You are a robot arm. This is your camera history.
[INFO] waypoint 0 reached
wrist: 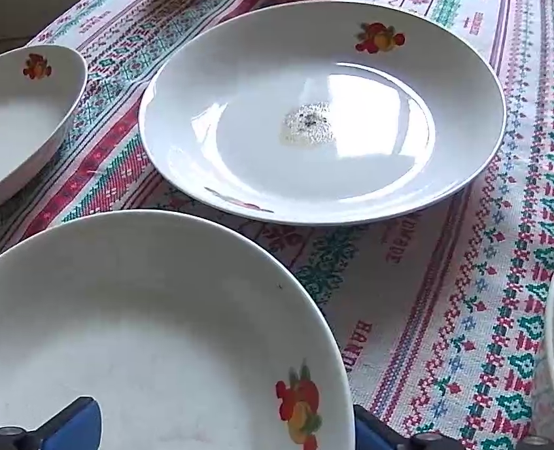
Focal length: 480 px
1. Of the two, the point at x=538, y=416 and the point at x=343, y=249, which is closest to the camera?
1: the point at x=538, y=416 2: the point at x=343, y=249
1: the point at x=538, y=416
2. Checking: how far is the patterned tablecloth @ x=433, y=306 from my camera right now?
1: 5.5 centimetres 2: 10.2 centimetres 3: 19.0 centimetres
3: 19.0 centimetres
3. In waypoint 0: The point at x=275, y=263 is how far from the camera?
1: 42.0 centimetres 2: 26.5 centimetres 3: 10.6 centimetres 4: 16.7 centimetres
4: 16.7 centimetres
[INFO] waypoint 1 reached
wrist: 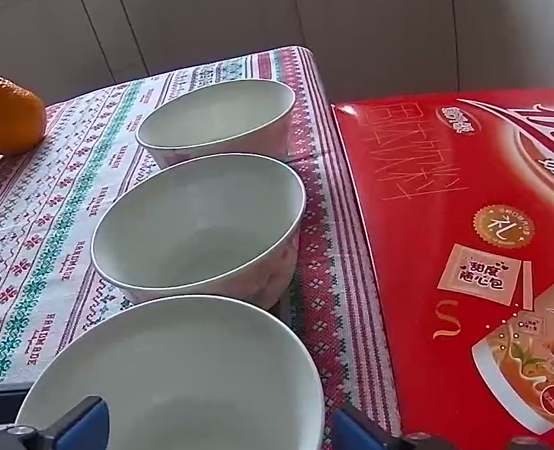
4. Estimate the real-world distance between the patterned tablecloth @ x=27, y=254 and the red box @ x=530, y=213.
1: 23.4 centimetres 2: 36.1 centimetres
2: 36.1 centimetres
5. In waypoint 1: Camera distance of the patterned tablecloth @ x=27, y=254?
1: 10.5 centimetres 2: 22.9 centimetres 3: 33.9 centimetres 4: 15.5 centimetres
3: 33.9 centimetres
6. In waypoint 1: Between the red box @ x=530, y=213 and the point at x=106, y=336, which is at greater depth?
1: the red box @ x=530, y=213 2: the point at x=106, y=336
1: the red box @ x=530, y=213
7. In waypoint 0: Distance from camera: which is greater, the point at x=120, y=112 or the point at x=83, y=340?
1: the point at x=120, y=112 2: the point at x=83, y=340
1: the point at x=120, y=112
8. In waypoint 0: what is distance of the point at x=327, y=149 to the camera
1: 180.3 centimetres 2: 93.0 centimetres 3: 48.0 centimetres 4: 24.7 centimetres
4: 24.7 centimetres
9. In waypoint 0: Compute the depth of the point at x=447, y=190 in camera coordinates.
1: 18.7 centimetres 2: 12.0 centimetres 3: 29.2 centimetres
1: 18.7 centimetres
